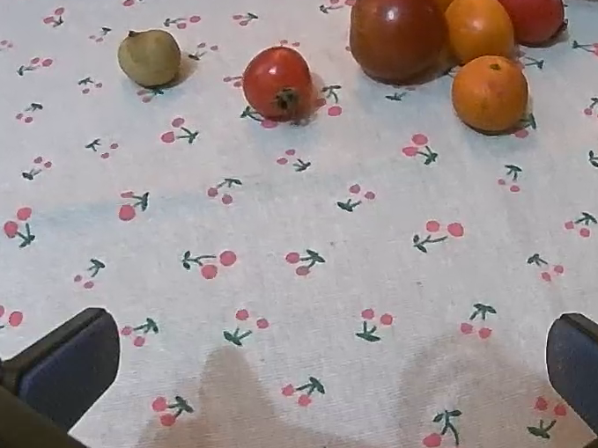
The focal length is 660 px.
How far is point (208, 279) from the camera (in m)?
0.217
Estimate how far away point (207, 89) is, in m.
0.284
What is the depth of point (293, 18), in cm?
32.0
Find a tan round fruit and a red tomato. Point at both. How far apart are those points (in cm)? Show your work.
Tan round fruit: pixel (148, 57), depth ≈ 27.6 cm
Red tomato: pixel (527, 5), depth ≈ 28.1 cm
Gap across the image ≈ 17.0 cm
Depth gap = 28.1 − 27.6 = 0.5 cm
Total distance = √(gap across the image² + depth gap²) = √(17.0² + 0.5²) = 17.0 cm
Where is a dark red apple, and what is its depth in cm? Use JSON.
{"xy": [399, 32], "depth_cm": 26.4}
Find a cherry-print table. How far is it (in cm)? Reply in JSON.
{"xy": [328, 222], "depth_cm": 23.1}
